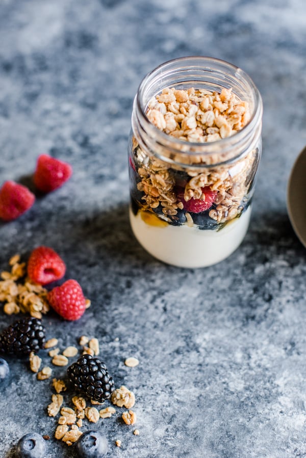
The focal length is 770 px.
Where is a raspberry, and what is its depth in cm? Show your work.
Position in the image: (68, 300)
Opposite edges: (60, 286), (78, 319)
Size in the image = sqrt((78 - 60)**2 + (319 - 286)**2) = 38 px
Real size ~ 2.5 cm
Depth = focal length * real size / size in the image = 770 * 2.5 / 38 = 50.7 cm
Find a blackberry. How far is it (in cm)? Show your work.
Position in the image: (91, 378)
Opposite edges: (76, 361), (109, 397)
Size in the image = sqrt((109 - 76)**2 + (397 - 361)**2) = 49 px
Real size ~ 3.0 cm
Depth = focal length * real size / size in the image = 770 * 3.0 / 49 = 47.1 cm
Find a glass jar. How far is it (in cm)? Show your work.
Position in the image: (194, 160)
Opposite edges: (185, 266), (202, 56)
Size in the image = sqrt((202 - 185)**2 + (266 - 56)**2) = 211 px
Real size ~ 12.7 cm
Depth = focal length * real size / size in the image = 770 * 12.7 / 211 = 46.3 cm
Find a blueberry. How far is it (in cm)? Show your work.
Position in the image: (204, 221)
Opposite edges: (192, 214), (217, 227)
Size in the image = sqrt((217 - 192)**2 + (227 - 214)**2) = 28 px
Real size ~ 1.8 cm
Depth = focal length * real size / size in the image = 770 * 1.8 / 28 = 49.5 cm
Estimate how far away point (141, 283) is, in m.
0.530
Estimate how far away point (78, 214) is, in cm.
55.8
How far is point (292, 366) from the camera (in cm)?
49.8
